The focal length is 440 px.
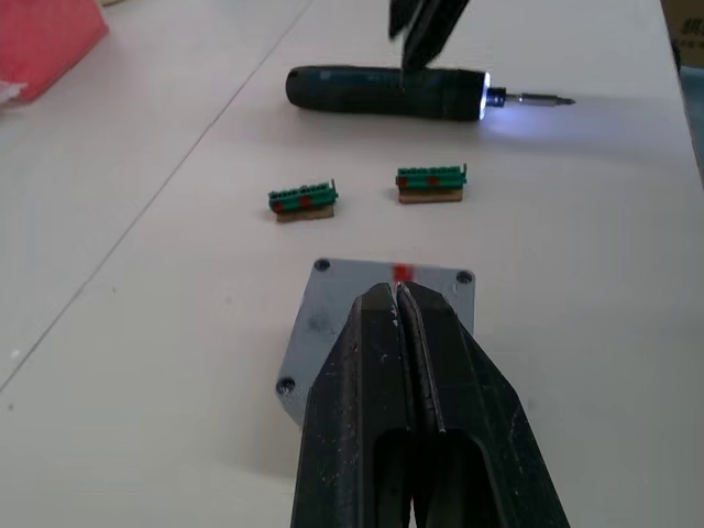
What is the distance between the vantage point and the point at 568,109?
0.352 metres

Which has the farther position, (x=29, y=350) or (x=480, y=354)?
(x=29, y=350)

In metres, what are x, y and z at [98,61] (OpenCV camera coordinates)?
(-0.284, -0.225, 0.479)

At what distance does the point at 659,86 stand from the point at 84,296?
18.74 inches

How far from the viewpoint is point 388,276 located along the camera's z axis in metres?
0.192

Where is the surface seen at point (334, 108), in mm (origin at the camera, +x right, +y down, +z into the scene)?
(-14, -131, 369)

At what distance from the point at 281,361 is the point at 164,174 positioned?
200mm

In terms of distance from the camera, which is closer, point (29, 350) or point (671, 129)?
point (29, 350)

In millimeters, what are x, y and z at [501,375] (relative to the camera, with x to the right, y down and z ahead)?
(23, 17, 66)

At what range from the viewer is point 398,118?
0.365m

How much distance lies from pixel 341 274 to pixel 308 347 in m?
0.039

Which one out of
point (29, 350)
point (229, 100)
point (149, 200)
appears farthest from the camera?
point (229, 100)

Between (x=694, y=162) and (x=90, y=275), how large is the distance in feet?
1.399

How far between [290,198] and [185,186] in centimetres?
9.7

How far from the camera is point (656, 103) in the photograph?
1.146ft

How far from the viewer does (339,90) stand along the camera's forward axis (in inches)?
14.01

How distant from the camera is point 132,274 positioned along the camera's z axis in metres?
0.284

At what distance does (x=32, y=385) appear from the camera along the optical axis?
0.787 ft

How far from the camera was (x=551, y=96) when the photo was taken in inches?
14.25

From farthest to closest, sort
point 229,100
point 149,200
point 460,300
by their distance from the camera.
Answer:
point 229,100 > point 149,200 > point 460,300

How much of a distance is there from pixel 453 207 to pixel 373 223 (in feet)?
0.184

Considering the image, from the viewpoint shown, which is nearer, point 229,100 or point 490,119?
point 490,119

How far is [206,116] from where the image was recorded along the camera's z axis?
39.2 centimetres
